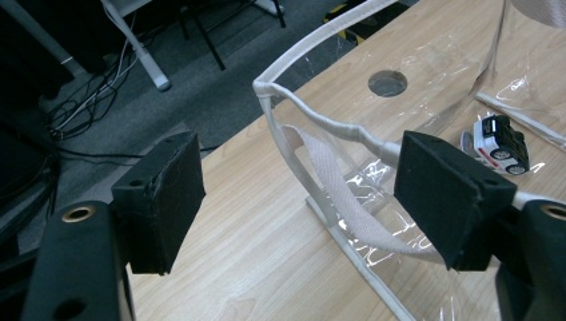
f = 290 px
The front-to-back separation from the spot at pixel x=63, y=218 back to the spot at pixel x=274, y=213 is twenty-six centimetres.
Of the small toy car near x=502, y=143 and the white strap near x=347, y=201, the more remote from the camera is the small toy car.
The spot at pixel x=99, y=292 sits five centimetres from the camera.
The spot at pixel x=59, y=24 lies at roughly one hundred forty-five centimetres from the camera.
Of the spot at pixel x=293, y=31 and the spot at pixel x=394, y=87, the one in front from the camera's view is the spot at pixel x=394, y=87.
